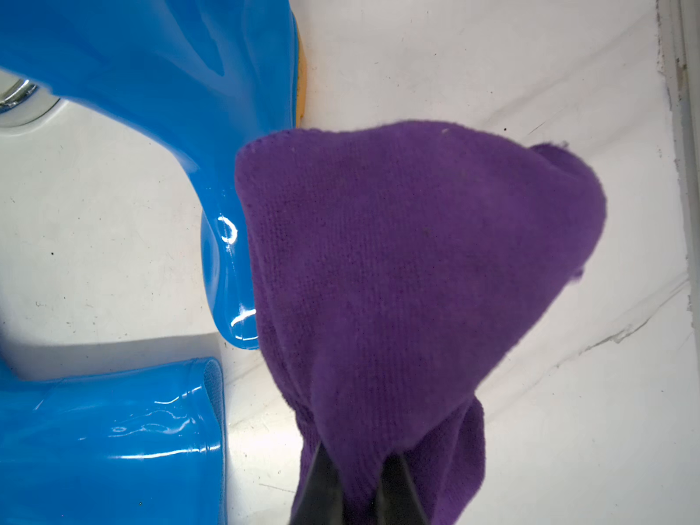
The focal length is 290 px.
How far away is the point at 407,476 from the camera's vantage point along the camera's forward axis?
0.199ft

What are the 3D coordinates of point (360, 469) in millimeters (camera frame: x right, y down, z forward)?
(2, 41, 63)

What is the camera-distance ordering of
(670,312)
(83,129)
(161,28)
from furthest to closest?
(83,129), (670,312), (161,28)

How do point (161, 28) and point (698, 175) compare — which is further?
point (698, 175)

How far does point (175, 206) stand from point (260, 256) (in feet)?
0.68

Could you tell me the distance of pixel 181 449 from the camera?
9.77 inches

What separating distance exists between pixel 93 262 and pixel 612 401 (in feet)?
1.47

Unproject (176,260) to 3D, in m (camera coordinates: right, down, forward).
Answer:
(-0.150, -0.002, 0.258)

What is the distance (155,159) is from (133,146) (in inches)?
0.87

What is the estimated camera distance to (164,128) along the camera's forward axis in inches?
5.22

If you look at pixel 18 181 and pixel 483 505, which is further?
pixel 18 181

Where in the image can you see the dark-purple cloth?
(403, 254)

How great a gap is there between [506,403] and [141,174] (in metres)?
0.36

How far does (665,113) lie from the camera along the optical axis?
8.87 inches

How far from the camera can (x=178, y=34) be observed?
4.79 inches

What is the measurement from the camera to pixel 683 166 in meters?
0.23

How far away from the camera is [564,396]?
0.23m

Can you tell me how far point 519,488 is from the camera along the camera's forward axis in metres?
0.24
